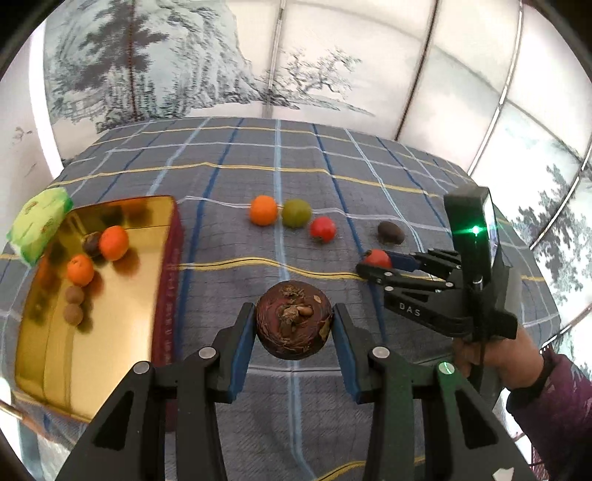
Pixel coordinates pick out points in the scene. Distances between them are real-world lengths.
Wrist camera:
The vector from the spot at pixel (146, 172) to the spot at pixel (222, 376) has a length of 41.0 cm.
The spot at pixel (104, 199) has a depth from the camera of 27.6 cm.
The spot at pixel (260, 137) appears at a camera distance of 47.7 cm.
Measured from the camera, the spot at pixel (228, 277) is 22.5 cm away.
